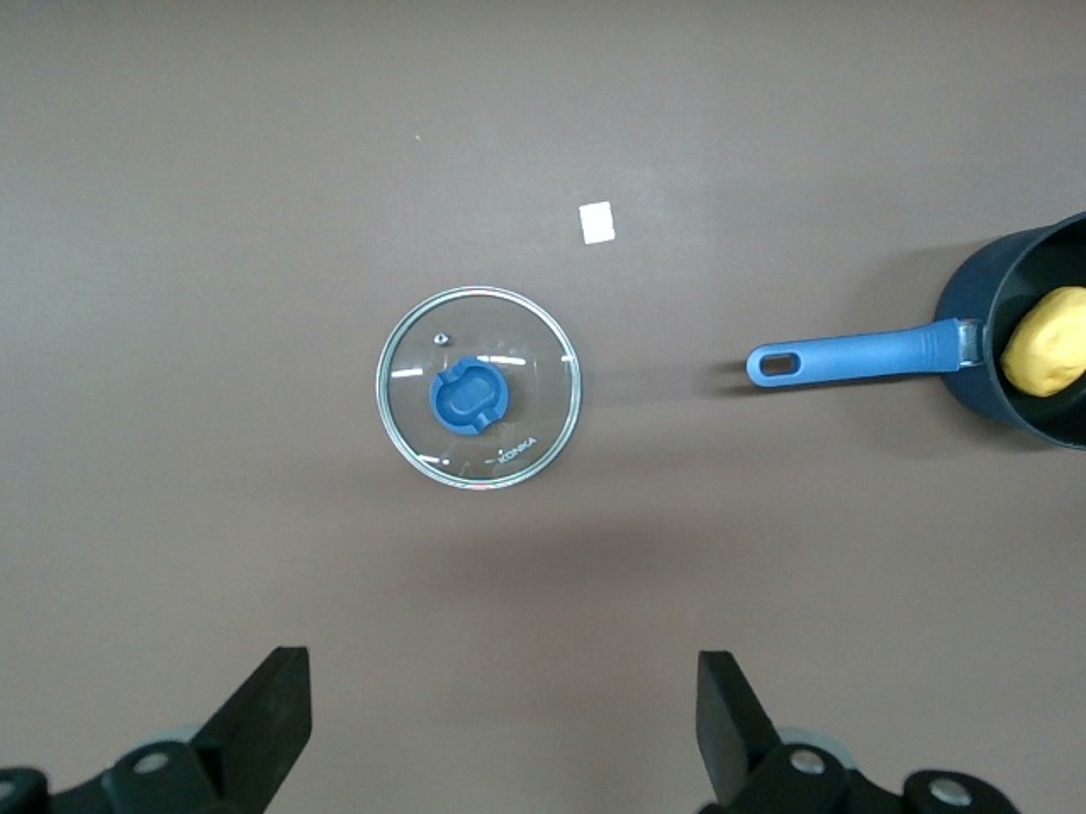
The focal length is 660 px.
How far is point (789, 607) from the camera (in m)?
0.572
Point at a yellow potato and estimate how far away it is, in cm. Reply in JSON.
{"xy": [1042, 360], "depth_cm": 45.6}
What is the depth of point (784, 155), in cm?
52.3
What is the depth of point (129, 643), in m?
0.597
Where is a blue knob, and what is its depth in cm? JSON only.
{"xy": [469, 394], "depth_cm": 51.6}
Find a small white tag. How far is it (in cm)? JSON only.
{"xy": [598, 224], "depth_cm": 53.5}
